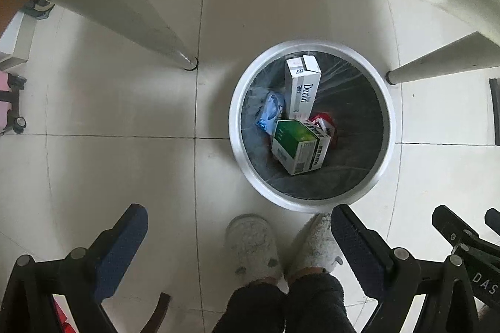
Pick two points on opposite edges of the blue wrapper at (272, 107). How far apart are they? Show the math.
Physical size: about 8.1 cm
Edges: (263, 130), (279, 93)
Apparent size = sqrt((279 - 263)^2 + (130 - 93)^2) = 40 px
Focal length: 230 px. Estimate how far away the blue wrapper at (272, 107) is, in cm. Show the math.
Depth = focal length * physical size / apparent size = 230 * 8.1 / 40 = 46.6 cm
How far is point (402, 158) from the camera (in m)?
0.559
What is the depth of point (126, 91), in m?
0.578
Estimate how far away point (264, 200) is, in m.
0.585
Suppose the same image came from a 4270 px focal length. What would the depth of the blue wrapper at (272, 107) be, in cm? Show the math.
Depth = focal length * physical size / apparent size = 4270 * 8.1 / 40 = 864.7 cm
